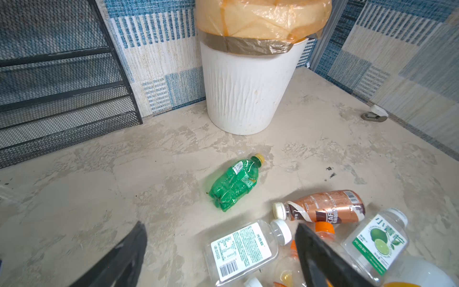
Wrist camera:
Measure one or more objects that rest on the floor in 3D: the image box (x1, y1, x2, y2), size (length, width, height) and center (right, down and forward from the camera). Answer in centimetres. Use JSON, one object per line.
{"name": "green plastic bottle", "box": [209, 154, 265, 212], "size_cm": [15.7, 5.6, 4.7], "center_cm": [2.7, 7.8, 37.3]}

